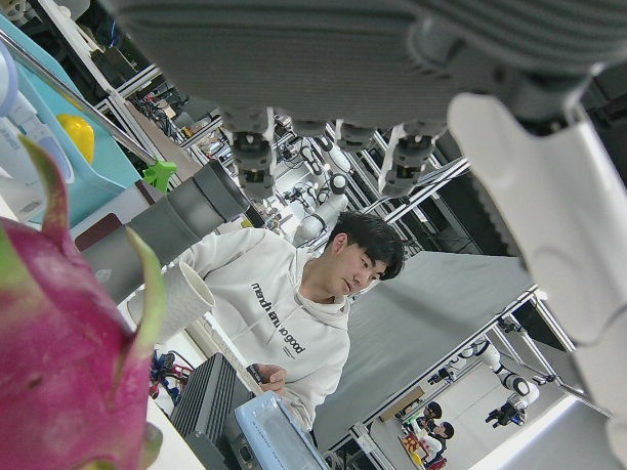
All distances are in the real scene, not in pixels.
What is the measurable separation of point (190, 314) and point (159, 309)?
517 mm

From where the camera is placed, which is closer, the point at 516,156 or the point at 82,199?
the point at 516,156

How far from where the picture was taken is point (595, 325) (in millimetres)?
75

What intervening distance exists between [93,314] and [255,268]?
1.171m

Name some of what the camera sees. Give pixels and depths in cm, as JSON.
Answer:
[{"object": "seated person", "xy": [291, 318], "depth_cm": 132.7}, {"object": "fruit", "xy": [46, 369], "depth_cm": 13.5}]

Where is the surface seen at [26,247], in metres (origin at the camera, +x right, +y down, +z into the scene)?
(-0.088, 0.004, 0.145)

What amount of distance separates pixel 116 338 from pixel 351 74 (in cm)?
12.7

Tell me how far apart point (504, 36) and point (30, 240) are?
148 mm

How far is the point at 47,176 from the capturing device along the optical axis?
0.626 feet

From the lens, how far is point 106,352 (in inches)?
6.17

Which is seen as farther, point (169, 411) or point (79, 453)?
point (169, 411)

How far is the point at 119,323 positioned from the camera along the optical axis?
6.81 inches

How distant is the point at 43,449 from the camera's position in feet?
0.433

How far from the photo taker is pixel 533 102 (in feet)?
0.236

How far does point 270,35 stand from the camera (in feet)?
0.258

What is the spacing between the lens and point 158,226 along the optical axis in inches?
22.07

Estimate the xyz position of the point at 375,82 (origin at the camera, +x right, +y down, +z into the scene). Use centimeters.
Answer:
(1.2, -2.8, 8.8)

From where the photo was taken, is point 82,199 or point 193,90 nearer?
point 193,90
